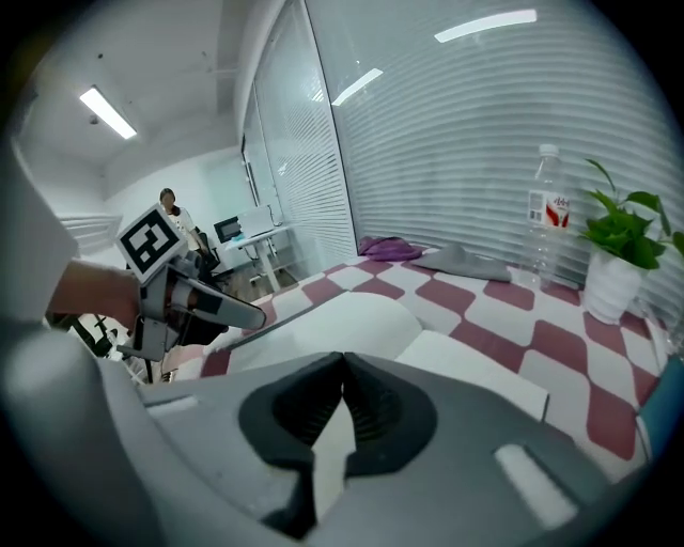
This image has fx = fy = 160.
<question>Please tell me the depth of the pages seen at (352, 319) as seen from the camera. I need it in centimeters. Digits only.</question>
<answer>21.6</answer>
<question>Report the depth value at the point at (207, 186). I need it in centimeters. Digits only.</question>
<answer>214.8</answer>
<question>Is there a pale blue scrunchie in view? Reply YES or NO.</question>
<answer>NO</answer>
